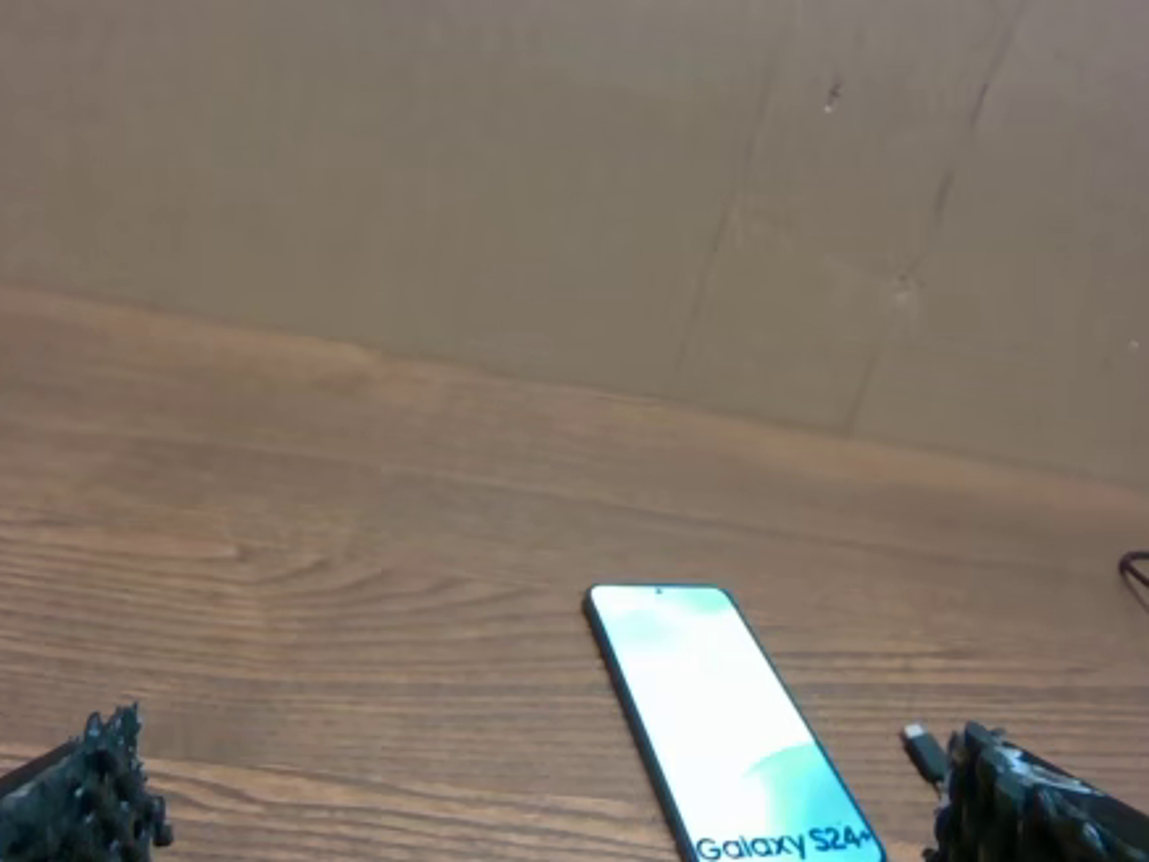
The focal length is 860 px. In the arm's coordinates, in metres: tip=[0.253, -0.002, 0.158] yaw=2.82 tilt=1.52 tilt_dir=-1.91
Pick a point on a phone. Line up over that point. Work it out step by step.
Phone: at (774, 831)
Spot straight below the gripper: below the image
Offset right in the image ≈ 0.120 m
Offset up in the image ≈ 0.136 m
Image right, in the arm's axes = (cos(yaw), sin(yaw)) = (cos(2.82), sin(2.82)) = (-0.949, 0.316)
Image up, in the arm's axes = (-sin(yaw), cos(yaw)) = (-0.316, -0.949)
Move = offset right * image right + offset up * image up = 0.120 * (-0.949, 0.316) + 0.136 * (-0.316, -0.949) = (-0.157, -0.091) m
Goal = tip + move = (0.253, -0.002) + (-0.157, -0.091) = (0.096, -0.093) m
Length of the move = sqrt((-0.157)^2 + (-0.091)^2) = 0.181 m
Lined up before the move (within 0.02 m)? 0.181 >= 0.02, so no
